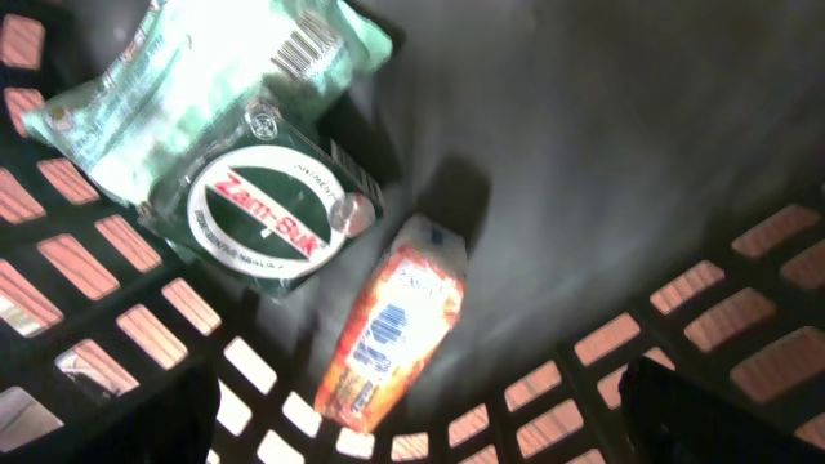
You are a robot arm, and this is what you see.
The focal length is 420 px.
Question: Does the green packet at (264, 200) appear on the right-hand side relative to the gripper?
Answer: No

Question: Find the gripper-frame vertical offset from the pointing axis to the green packet at (264, 200). Answer in inches.
Answer: 0.7 inches up

Question: Report the distance the green packet at (264, 200) lies ahead of the fingertips along the gripper's heading. Answer in inches.
Answer: 2.6 inches

